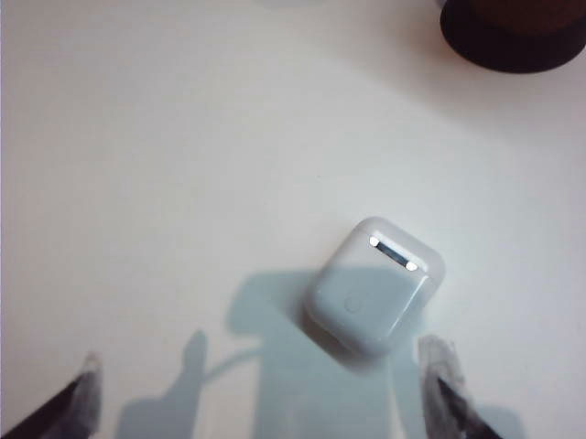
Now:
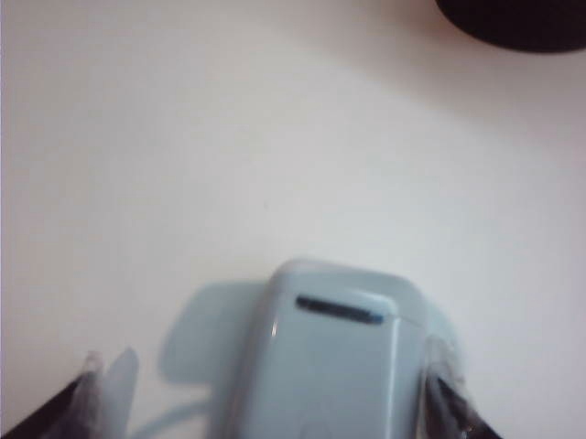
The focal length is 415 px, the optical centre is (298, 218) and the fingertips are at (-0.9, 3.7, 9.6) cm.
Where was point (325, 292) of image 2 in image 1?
[387, 240]
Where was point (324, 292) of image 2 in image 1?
[386, 240]
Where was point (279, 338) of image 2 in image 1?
[353, 256]
